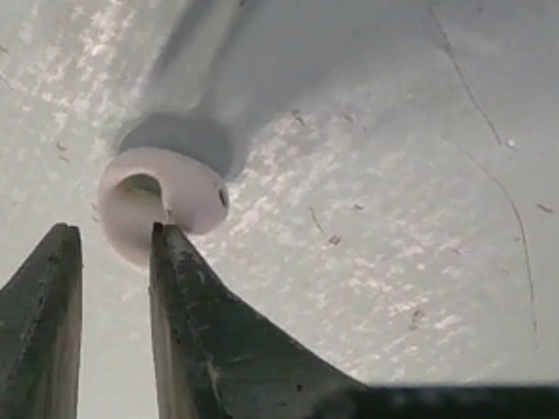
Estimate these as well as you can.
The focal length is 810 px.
Prompt: Can you tell if the surface at (356, 212) is more than 3 in away from the camera?
(A) No
(B) Yes
Response: B

Prompt: Estimate how far the surface at (212, 253) lies from the surface at (378, 365) in the physical scene.
(A) 1.8 in
(B) 2.8 in
Response: A

Prompt: Which is the closer of the two, the surface at (27, 309) or the surface at (195, 34)?
(A) the surface at (195, 34)
(B) the surface at (27, 309)
Response: B

Prompt: Need depth of the surface at (212, 253) from the camera.
(A) 10.2 in
(B) 6.8 in
Response: B

Prompt: Figure out the depth difference between the surface at (378, 365) and the closer surface at (503, 296)
(A) 1.2 in
(B) 5.0 in
(C) 2.4 in
Response: A

